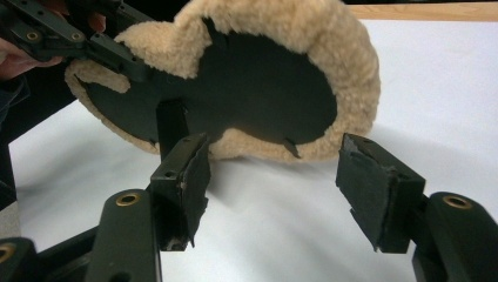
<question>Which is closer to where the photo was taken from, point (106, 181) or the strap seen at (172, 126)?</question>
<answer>strap seen at (172, 126)</answer>
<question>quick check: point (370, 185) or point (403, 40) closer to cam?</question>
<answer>point (370, 185)</answer>
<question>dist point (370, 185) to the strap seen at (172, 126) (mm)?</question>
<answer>166</answer>
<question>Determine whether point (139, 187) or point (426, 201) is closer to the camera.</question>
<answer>point (426, 201)</answer>
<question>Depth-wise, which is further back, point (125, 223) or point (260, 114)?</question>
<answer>point (260, 114)</answer>
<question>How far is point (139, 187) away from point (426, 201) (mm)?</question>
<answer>268</answer>
